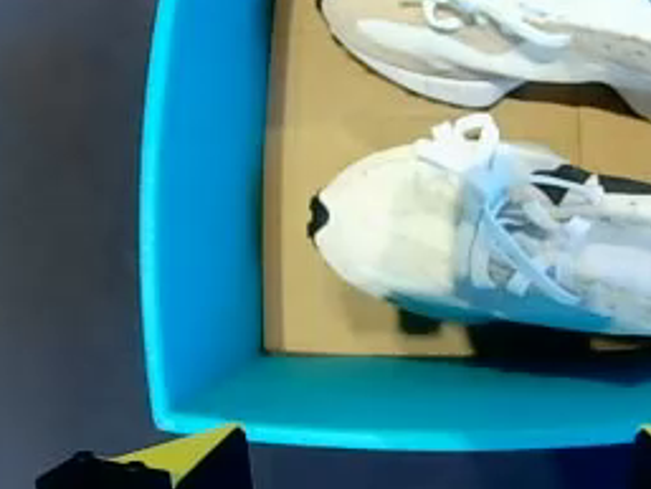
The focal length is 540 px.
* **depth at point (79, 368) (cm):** 39.7
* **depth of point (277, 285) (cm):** 35.1
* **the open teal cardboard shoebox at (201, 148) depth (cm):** 26.2
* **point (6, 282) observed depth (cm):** 41.3
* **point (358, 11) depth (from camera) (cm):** 27.7
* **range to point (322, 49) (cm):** 34.2
